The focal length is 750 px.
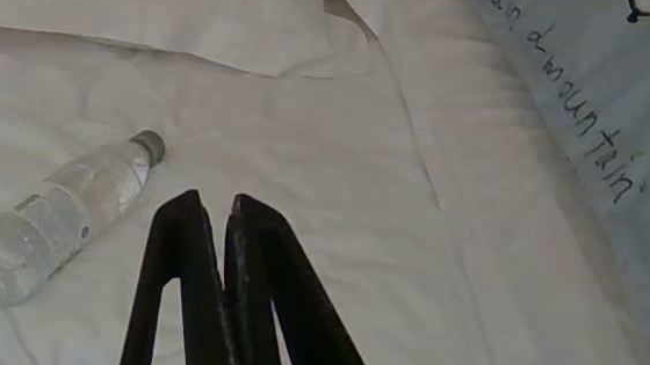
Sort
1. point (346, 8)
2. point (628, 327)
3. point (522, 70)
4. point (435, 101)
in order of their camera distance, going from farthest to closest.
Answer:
point (346, 8), point (435, 101), point (522, 70), point (628, 327)

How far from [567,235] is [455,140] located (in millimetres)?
161

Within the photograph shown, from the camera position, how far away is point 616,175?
0.513 metres

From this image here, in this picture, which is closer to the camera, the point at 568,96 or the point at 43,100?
the point at 568,96

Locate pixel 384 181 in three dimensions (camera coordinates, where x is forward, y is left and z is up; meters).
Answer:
(0.708, -0.049, 0.000)

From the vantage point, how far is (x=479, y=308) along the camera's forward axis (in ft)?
1.919

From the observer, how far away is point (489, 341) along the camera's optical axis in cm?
56.4

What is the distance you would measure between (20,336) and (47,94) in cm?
30.9

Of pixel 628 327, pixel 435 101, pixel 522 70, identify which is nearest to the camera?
pixel 628 327

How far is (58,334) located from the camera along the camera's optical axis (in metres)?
0.515

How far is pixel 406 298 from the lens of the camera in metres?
0.596

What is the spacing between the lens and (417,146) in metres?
0.754

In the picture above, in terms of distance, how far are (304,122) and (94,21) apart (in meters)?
0.246

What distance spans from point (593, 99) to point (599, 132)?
3.0 centimetres

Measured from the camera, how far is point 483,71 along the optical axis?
2.372 feet

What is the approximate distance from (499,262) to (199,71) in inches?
15.17

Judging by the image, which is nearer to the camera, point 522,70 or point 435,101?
point 522,70

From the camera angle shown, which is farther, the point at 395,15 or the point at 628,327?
the point at 395,15

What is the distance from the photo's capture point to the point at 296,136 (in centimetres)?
74.9

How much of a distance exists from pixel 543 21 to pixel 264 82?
0.291 m

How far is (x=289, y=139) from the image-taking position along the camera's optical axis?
2.429 ft

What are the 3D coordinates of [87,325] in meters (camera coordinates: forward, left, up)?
(0.524, 0.173, -0.103)

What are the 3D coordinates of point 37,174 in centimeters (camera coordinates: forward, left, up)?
(64.1, 25.5, 0.9)
